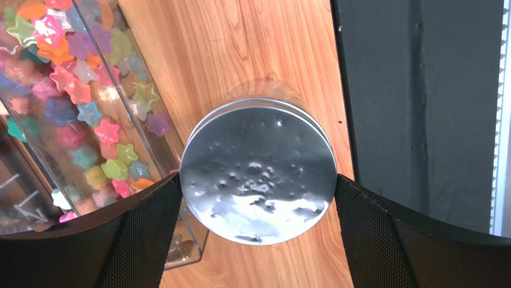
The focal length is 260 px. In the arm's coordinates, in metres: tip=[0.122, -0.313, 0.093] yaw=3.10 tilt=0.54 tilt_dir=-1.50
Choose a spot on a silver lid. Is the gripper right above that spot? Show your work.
Silver lid: at (258, 171)
Spot straight below the gripper: (257, 178)
Offset right in the picture ≈ 0.001 m
Offset up in the picture ≈ 0.013 m
Picture right, in the arm's axes = (cos(yaw), sin(yaw)) = (cos(3.10), sin(3.10)) = (-0.999, 0.042)
Picture up, in the arm's axes = (-sin(yaw), cos(yaw)) = (-0.042, -0.999)
Move = offset right · picture right + offset up · picture up = 0.001 · (-0.999, 0.042) + 0.013 · (-0.042, -0.999) = (-0.002, -0.013) m
New position = tip + move = (0.122, -0.313) + (-0.002, -0.013) = (0.120, -0.326) m
Length of the move = √((-0.002)² + (-0.013)²) = 0.013 m
Lined up (within 0.02 m)? 0.013 < 0.02, so yes
